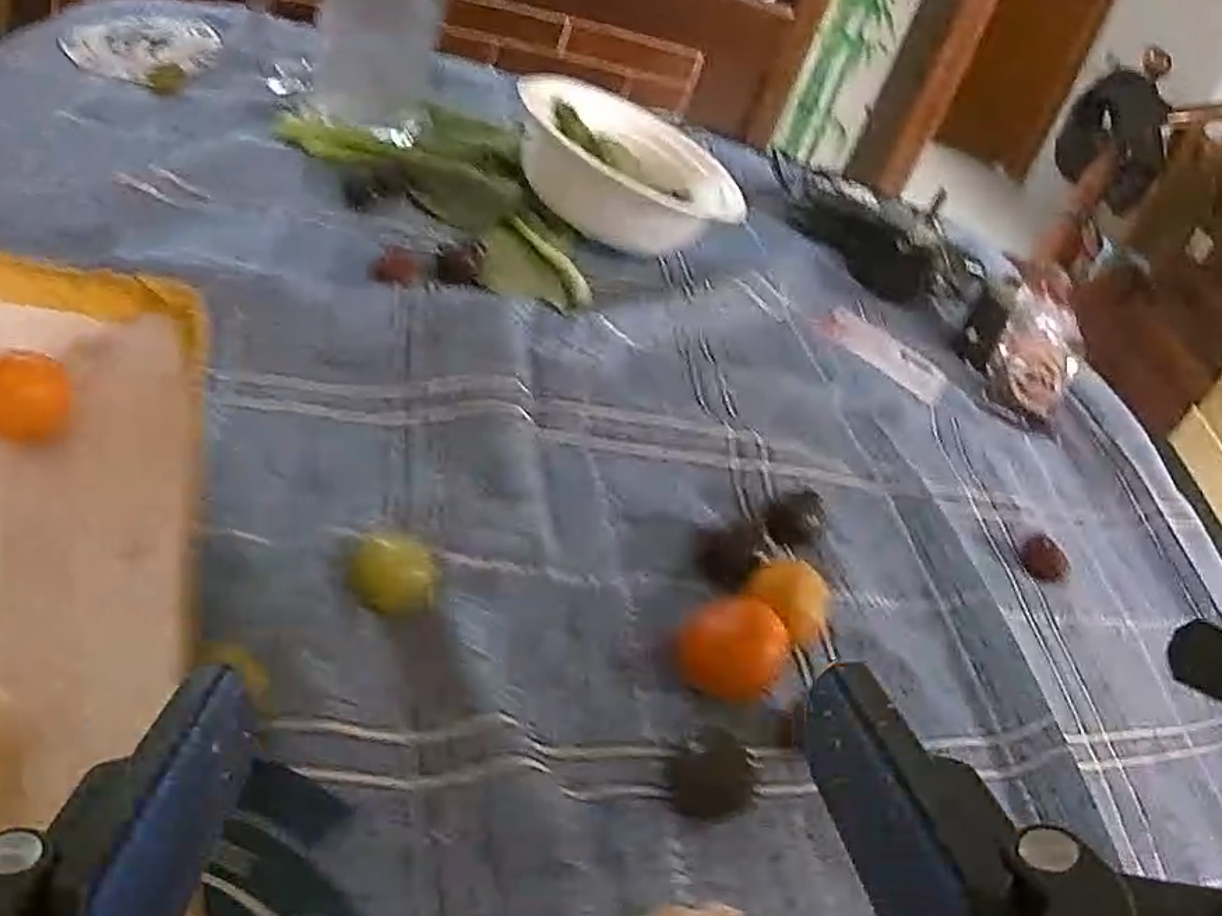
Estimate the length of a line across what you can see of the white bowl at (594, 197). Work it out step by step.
Physical size ≈ 12.4 cm
Opposite edges: (525, 127), (718, 224)
Size in pixels = √((718 - 525)² + (224 - 127)²) = 216 px
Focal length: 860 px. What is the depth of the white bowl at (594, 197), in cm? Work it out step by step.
Distance from the camera = focal length × physical size / size in pixels = 860 × 12.4 / 216 = 49.4 cm
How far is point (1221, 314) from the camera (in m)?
2.518
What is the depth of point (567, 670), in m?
0.268
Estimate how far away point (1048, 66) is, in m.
3.971
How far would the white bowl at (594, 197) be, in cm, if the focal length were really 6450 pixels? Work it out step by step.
Distance from the camera = focal length × physical size / size in pixels = 6450 × 12.4 / 216 = 370.3 cm
